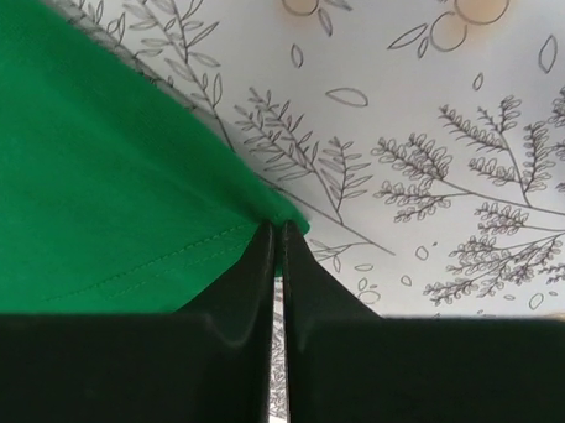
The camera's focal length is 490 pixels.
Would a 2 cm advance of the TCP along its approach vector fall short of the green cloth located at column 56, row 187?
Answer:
No
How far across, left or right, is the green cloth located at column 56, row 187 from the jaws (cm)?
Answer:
6.7 to the left
